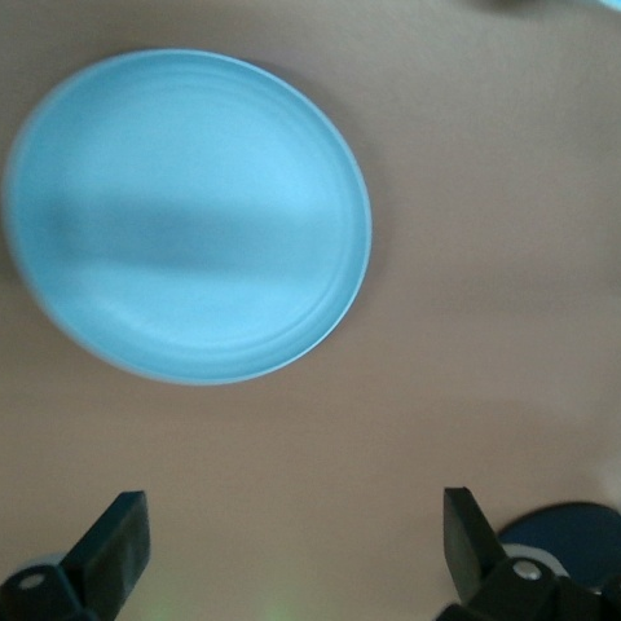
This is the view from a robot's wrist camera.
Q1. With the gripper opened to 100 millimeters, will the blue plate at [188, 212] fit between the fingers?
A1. no

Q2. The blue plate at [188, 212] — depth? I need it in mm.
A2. about 295 millimeters

